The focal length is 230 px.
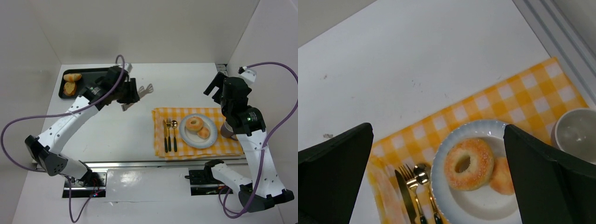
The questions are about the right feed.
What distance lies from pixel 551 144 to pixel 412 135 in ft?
0.889

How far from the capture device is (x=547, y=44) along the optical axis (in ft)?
1.583

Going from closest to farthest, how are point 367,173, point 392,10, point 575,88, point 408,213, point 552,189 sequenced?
1. point 552,189
2. point 575,88
3. point 408,213
4. point 367,173
5. point 392,10

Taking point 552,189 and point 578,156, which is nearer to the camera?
point 552,189

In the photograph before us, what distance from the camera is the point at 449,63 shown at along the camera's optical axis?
531 millimetres

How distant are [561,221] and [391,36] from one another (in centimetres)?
59.8

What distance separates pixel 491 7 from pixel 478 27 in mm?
60

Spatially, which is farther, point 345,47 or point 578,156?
point 345,47

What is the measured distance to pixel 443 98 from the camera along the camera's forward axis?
515mm

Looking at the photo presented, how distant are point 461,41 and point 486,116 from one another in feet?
0.634

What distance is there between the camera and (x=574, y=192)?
6.6 cm

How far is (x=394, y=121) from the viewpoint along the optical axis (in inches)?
21.13

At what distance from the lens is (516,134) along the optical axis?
0.125m

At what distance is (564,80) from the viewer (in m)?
0.440

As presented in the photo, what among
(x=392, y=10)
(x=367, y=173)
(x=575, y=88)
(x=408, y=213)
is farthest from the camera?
(x=392, y=10)

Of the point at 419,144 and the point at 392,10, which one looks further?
the point at 392,10

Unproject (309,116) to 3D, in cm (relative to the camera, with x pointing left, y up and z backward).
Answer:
(37.0, -1.2, -61.2)

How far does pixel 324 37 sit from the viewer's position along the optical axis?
2.181 ft

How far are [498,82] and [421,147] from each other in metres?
0.210

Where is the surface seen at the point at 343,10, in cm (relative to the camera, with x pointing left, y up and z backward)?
(29.5, 28.7, -63.4)

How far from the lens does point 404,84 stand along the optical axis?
1.810ft

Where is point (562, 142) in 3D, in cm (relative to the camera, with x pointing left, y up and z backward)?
(-20.8, -5.5, -41.7)

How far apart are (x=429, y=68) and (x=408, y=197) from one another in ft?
0.951
